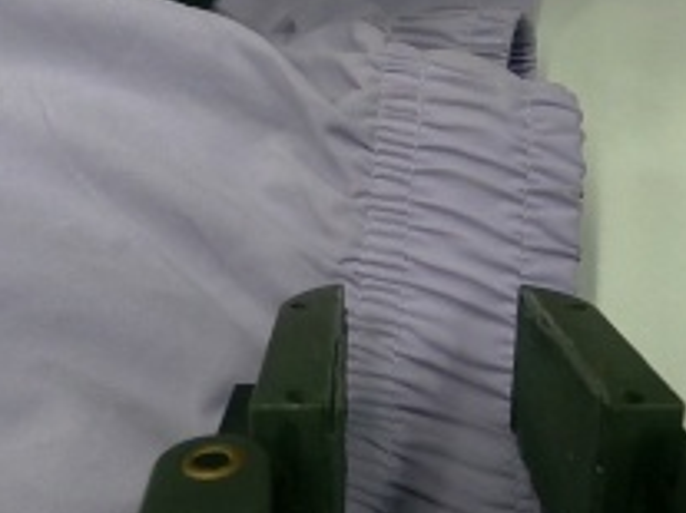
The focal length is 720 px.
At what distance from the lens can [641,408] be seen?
72 mm

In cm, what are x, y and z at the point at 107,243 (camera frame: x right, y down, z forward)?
(-4.2, -0.2, 13.0)

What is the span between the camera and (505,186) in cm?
13.4

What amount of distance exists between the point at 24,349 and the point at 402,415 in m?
0.06

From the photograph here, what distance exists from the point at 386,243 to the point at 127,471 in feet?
0.19

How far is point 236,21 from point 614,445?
0.14 m

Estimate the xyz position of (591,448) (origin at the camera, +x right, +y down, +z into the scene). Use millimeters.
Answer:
(26, 20, 74)

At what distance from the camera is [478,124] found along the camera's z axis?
0.14m

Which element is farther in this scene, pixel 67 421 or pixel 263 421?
pixel 67 421

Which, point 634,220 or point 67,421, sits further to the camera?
point 634,220

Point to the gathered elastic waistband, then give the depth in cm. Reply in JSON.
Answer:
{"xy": [452, 216], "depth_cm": 13.2}

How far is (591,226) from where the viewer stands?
0.509 ft

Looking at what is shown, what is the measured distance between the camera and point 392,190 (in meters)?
0.14

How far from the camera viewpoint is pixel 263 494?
0.212 feet

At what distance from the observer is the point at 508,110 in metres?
0.15

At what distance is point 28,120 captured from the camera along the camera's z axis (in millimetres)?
145

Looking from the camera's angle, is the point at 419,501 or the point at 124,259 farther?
the point at 124,259
